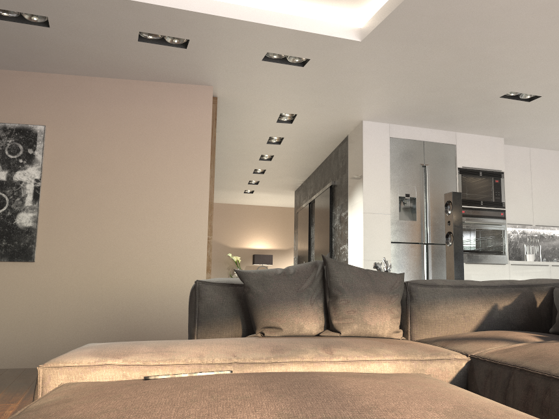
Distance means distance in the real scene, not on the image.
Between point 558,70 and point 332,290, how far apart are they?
10.9 ft

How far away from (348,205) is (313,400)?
581 cm

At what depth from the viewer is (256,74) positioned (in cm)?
504

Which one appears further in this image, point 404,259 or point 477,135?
point 477,135

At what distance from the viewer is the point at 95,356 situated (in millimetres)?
2081

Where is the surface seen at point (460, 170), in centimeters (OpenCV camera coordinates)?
(212, -46, 656)

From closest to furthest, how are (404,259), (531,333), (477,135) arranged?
1. (531,333)
2. (404,259)
3. (477,135)

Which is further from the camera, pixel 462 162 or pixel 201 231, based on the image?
pixel 462 162

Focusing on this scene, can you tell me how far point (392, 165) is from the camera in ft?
20.7

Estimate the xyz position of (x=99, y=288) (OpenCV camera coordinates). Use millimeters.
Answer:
(-1509, 667, 5001)

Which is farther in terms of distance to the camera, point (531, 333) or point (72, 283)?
point (72, 283)

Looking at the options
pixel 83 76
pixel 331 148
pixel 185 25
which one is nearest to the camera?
pixel 185 25

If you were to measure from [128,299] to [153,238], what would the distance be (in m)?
0.55

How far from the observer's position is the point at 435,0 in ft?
11.9

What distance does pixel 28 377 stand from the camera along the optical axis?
14.2 feet

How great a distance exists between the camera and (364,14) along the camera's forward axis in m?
4.26

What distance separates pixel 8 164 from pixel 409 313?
12.2 feet

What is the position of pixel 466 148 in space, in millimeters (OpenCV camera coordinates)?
(2222, -730, 6619)

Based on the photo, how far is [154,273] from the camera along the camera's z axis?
16.6 ft

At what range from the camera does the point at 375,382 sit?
1213 mm

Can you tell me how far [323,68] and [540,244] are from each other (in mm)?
4419

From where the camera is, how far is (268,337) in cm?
244

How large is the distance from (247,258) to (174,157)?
7.47 m
